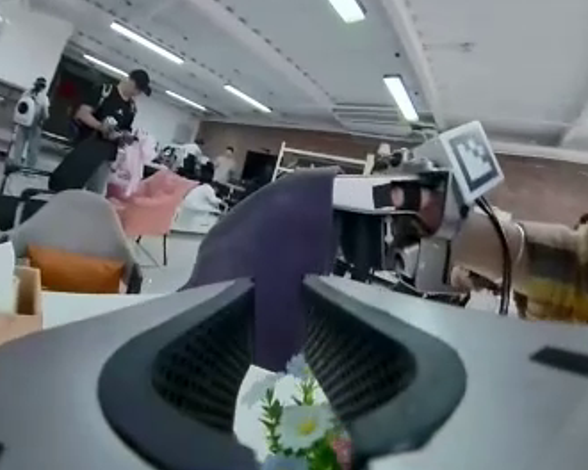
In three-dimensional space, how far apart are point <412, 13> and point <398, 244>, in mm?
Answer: 2703 millimetres
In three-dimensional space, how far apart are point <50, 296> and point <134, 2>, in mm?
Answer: 4159 millimetres
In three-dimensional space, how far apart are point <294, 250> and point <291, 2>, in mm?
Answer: 2963 millimetres
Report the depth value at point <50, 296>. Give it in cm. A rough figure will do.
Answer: 37 centimetres
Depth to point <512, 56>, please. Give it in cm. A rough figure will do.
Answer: 192 centimetres
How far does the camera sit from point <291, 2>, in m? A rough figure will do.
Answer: 2.04 metres
